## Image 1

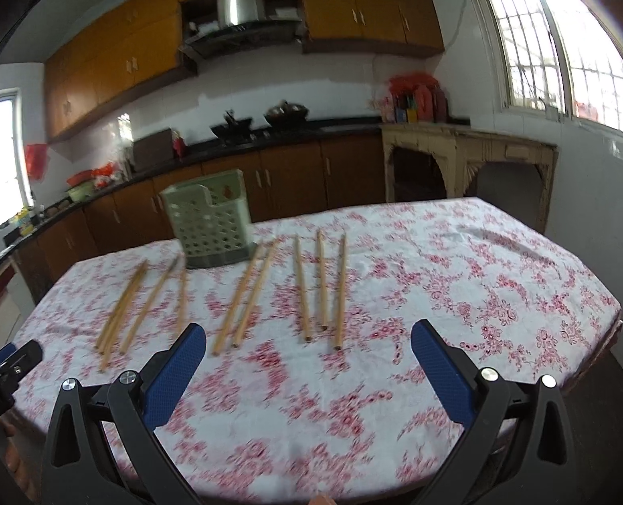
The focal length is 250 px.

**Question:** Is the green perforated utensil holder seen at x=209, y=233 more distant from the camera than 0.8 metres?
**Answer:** No

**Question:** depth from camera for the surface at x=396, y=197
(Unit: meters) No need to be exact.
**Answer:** 1.4 metres

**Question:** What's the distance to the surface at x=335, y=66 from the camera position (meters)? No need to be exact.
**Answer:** 1.6 metres

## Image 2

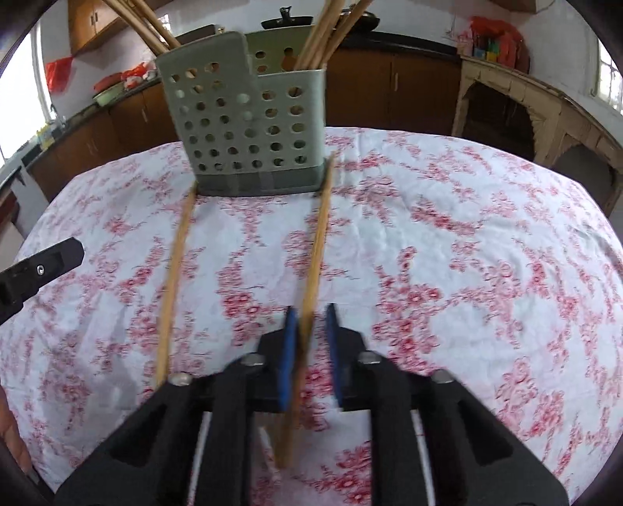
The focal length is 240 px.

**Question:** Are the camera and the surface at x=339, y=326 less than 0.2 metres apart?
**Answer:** Yes

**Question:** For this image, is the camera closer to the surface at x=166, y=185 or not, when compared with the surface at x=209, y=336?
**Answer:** No

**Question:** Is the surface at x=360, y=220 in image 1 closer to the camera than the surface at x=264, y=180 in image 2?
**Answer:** No

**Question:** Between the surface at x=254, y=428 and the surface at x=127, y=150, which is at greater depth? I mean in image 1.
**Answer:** The surface at x=127, y=150

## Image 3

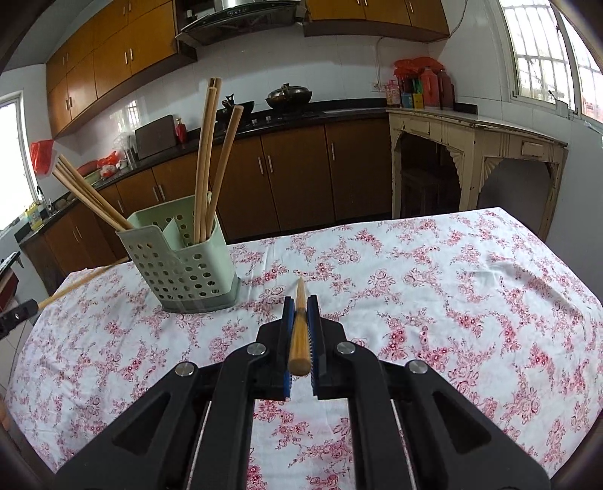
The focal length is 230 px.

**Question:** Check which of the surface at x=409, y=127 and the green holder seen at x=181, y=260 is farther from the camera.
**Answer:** The surface at x=409, y=127

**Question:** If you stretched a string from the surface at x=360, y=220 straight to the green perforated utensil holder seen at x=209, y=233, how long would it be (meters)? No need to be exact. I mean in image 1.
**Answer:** 0.3 metres

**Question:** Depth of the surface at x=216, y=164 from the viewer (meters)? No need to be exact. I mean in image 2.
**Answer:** 0.2 metres

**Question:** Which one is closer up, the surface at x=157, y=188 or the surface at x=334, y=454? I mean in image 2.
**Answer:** The surface at x=334, y=454

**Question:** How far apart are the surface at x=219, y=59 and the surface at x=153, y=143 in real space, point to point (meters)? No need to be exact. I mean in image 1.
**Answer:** 0.9 metres

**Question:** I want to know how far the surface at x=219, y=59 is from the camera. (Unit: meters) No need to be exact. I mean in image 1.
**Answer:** 1.4 metres

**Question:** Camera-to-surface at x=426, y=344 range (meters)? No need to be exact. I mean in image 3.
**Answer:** 0.2 metres

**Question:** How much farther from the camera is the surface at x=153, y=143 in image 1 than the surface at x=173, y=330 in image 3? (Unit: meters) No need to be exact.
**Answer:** 1.3 metres

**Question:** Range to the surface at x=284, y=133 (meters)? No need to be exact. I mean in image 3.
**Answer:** 1.2 metres

